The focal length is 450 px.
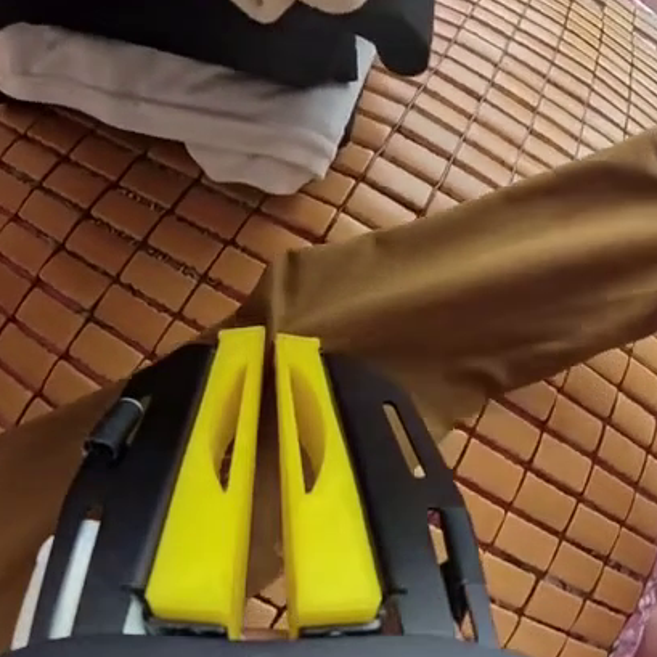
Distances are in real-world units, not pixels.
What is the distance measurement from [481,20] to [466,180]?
159 mm

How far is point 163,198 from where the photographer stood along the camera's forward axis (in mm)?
230

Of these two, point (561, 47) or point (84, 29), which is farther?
point (561, 47)

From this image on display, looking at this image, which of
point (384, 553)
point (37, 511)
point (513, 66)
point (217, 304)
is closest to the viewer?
point (384, 553)

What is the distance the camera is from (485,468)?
217 millimetres

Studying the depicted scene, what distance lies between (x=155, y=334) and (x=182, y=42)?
144 millimetres

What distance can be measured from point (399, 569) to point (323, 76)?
0.204m

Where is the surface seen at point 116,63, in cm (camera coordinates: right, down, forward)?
(-10.7, -13.9, 19.5)

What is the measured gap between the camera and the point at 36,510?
0.161 metres

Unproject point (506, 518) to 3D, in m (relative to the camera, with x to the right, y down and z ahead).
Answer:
(0.093, 0.096, 0.214)

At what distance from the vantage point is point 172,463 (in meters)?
0.078

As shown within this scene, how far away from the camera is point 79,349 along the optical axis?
205 mm

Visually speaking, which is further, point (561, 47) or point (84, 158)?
point (561, 47)

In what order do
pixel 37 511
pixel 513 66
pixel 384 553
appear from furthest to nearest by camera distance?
pixel 513 66 → pixel 37 511 → pixel 384 553

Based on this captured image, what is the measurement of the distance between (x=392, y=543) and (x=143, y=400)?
0.189ft

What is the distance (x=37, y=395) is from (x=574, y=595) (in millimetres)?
307

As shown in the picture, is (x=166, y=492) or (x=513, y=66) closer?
(x=166, y=492)

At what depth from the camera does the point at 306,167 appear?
0.699 ft

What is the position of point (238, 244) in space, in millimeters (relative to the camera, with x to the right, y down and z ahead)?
(-46, -43, 229)

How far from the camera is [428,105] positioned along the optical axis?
269mm

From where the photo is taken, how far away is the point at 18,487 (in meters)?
0.162

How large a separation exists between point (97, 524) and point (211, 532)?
0.020 metres

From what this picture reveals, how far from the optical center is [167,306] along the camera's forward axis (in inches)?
8.52
